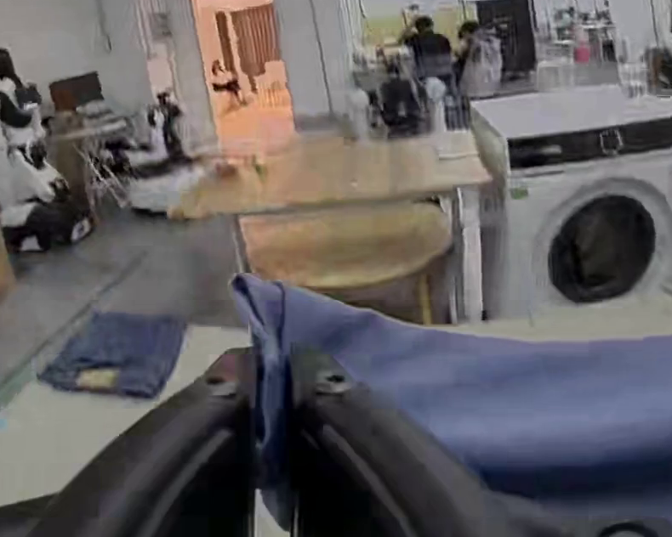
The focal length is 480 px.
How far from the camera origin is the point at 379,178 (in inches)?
56.03

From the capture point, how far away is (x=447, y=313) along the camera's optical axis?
1.79 m

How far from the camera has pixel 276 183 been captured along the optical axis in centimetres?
153.1

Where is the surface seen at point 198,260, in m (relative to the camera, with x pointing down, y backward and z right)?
(-0.032, -2.834, -0.814)

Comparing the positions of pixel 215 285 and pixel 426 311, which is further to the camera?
pixel 215 285

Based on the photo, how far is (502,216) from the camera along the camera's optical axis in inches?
51.56

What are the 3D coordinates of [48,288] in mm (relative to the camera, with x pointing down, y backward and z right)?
(203, -2613, -1707)

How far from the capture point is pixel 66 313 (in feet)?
7.71

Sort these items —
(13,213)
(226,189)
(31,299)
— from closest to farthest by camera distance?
(226,189)
(31,299)
(13,213)

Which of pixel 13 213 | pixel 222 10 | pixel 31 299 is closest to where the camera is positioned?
pixel 31 299

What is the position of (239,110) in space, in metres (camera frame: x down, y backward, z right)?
(-2.199, -6.444, -1.347)

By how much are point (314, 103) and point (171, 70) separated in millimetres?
1977

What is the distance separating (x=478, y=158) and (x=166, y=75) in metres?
5.41

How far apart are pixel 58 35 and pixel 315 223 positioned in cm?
460.6

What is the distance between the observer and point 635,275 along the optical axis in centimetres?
133.6

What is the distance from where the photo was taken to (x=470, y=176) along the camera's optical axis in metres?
1.31

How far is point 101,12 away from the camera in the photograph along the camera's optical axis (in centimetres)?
486.6

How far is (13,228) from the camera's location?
298.7cm

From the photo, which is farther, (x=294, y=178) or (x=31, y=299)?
(x=31, y=299)

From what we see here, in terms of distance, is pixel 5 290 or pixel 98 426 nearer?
pixel 98 426

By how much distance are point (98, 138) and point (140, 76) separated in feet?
5.59

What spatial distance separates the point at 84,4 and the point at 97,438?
19.622ft

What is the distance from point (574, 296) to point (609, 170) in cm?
38.3
